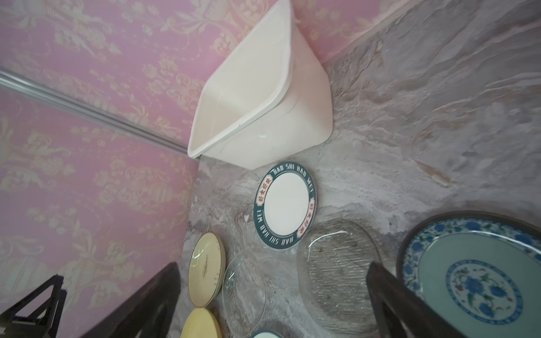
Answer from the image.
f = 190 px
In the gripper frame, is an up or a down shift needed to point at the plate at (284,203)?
Down
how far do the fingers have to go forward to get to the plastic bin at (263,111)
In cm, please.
Around 23.5cm
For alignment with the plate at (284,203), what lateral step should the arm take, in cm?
2.9cm to the right
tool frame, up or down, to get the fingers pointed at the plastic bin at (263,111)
Up
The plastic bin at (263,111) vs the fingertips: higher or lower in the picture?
Higher
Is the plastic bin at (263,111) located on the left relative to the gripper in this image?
Yes
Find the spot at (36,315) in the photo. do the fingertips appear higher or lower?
Higher
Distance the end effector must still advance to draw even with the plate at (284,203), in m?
Around 0.288m
